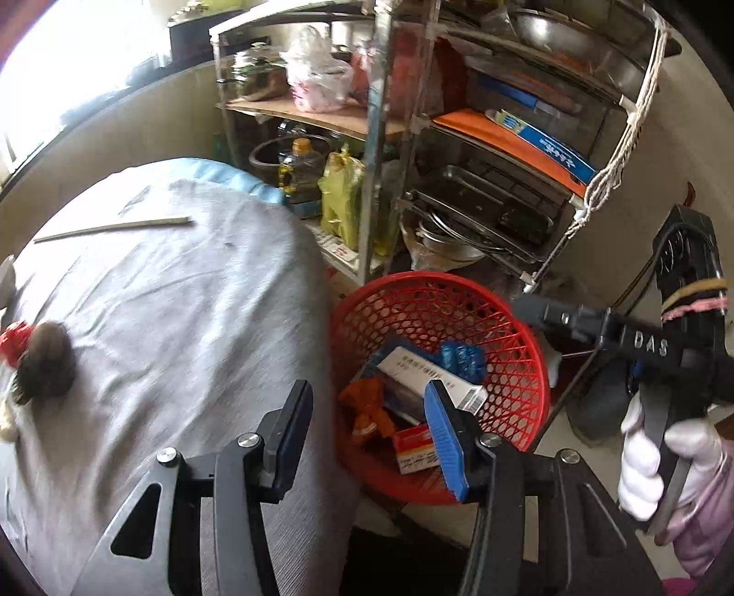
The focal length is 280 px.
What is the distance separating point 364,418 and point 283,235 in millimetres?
198

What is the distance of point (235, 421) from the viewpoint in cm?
16.2

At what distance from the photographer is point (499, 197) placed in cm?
56.7

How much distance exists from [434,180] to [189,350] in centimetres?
58.7

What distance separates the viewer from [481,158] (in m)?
0.719

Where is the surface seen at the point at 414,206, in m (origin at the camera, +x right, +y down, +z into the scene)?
(0.098, -0.224, 0.544)

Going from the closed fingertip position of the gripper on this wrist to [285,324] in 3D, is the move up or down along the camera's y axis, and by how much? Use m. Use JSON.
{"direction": "up", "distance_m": 0.028}

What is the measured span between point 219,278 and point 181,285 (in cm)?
4.2

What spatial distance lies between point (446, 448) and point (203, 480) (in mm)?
77

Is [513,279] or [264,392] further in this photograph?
[513,279]

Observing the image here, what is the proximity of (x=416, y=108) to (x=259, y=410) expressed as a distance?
49.3cm

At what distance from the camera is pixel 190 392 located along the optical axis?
0.552ft

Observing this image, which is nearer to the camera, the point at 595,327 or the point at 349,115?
the point at 595,327

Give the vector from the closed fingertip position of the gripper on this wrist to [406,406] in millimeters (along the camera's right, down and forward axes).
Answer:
(42, 62, 155)

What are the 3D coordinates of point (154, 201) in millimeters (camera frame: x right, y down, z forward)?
(-299, -160, 290)

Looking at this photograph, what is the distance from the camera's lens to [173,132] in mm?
923

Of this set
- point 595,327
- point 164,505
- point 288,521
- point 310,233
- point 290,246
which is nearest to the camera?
point 164,505

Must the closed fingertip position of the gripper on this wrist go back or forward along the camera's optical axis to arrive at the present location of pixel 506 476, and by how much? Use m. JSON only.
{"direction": "back", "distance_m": 0.071}

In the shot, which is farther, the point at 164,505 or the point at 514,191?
the point at 514,191

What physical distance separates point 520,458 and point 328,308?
0.189 m

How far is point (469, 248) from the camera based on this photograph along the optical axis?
591 millimetres

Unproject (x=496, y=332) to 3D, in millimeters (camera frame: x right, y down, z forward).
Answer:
(156, 20, 315)

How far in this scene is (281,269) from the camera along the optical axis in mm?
221

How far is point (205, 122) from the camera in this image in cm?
101.7

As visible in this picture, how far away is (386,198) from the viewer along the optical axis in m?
0.591

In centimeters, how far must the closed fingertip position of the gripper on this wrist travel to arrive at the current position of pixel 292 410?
4.4

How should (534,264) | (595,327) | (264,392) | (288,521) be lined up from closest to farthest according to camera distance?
(595,327)
(288,521)
(264,392)
(534,264)
